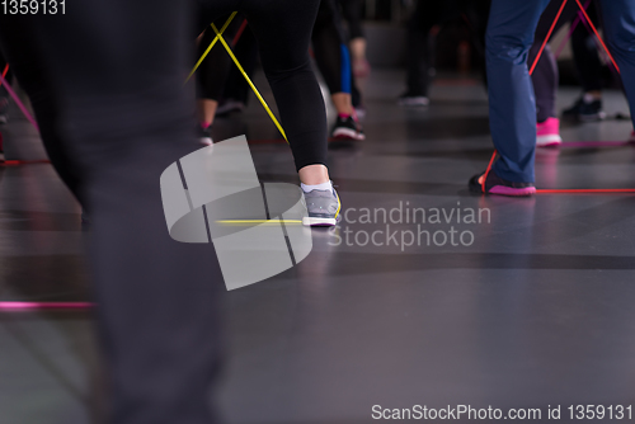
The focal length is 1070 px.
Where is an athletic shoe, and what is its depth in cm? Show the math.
Position in the image: (501, 185)
Edges: (470, 182), (535, 191)
Size in the image = √((535 − 470)² + (191 − 182)²) = 66 px
Actual size ≈ 24.0 cm
Depth = focal length × actual size / size in the image = 1070 × 24.0 / 66 = 389.1 cm
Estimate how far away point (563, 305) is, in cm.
281.8
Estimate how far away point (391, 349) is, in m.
2.60
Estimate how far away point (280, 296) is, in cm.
285.6
